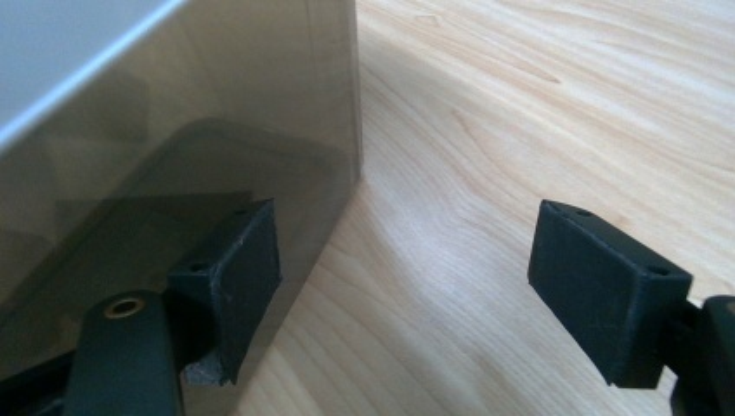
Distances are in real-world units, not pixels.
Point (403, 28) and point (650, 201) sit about 18 cm from each other.
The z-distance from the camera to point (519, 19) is 25 cm.
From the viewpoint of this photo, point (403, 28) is 26 cm away.
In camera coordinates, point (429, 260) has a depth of 15 cm.
